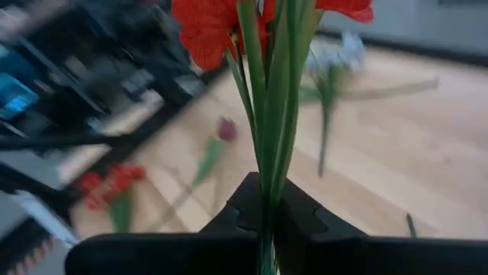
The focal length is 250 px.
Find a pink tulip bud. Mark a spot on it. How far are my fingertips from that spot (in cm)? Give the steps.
Where the fingertips would meet: at (268, 181), depth ≈ 10.9 cm
Pink tulip bud: at (227, 131), depth ≈ 51.5 cm
Ahead = object depth − fingertip depth = 51.5 − 10.9 = 40.6 cm
Right of the fingertips ≈ -4.7 cm
Down from the fingertips ≈ -3.5 cm
Distance = √(ahead² + right² + down²) = √(40.6² + (-4.7)² + (-3.5)²) = 41.0 cm
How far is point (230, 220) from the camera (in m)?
0.063
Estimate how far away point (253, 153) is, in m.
0.485
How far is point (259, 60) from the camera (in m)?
0.079
